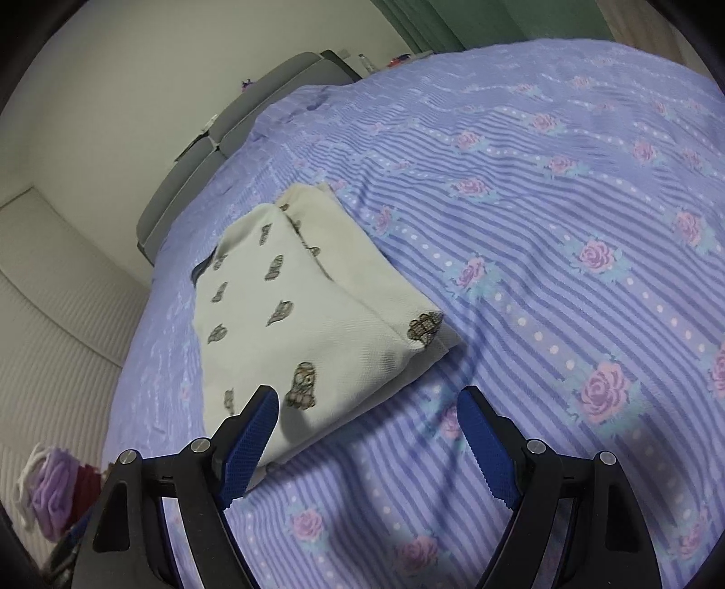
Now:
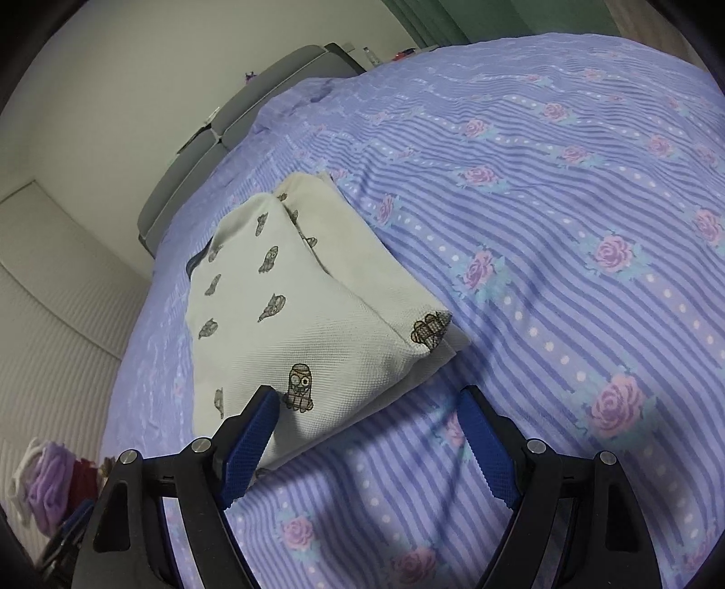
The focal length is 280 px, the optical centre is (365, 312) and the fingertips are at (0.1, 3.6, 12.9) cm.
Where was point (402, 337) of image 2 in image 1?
[400, 334]
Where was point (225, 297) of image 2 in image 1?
[231, 304]
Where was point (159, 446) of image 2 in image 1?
[165, 450]
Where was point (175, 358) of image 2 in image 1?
[181, 365]
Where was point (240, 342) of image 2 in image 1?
[248, 345]
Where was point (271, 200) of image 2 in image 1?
[274, 210]
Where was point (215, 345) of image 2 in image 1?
[223, 349]
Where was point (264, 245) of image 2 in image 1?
[269, 254]
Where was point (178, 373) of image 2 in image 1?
[184, 378]
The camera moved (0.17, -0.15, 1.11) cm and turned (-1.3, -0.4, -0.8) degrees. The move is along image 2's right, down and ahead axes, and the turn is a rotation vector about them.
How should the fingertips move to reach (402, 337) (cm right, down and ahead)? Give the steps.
In image 1: (400, 334)
Lens distortion: small
Corrected for the turn = (400, 334) rotated by (1.3, 0.4, 0.8) degrees = (402, 328)
Disparity in y = 328 - 337 = -9 px, too small to triangulate
Depth by eye: about 10.0 cm
Right of the camera = (x - centre x) * depth / focal length = (402 - 365) * 10.0 / 280 = 1.3 cm
Down from the camera = (y - centre y) * depth / focal length = (337 - 312) * 10.0 / 280 = 0.9 cm
Offset = (right, down, depth) - fingertips = (1.3, 0.9, 10.0) - (0.1, 3.6, 12.9) = (1.2, -2.7, -2.9) cm
If I closed now, would that point be between the fingertips? no
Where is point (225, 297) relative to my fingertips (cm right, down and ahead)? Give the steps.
In image 1: (231, 304)
Lens distortion: small
Corrected for the turn = (231, 304) rotated by (1.3, 0.4, 0.8) degrees = (233, 296)
Disparity in x = 233 - 225 = 8 px, too small to triangulate
Depth by eye: about 18.4 cm
Right of the camera: about -10.0 cm
Down from the camera: about -1.1 cm
Offset = (right, down, depth) - fingertips = (-10.0, -1.1, 18.4) - (0.1, 3.6, 12.9) = (-10.1, -4.7, 5.5) cm
If I closed now, would that point be between the fingertips? no
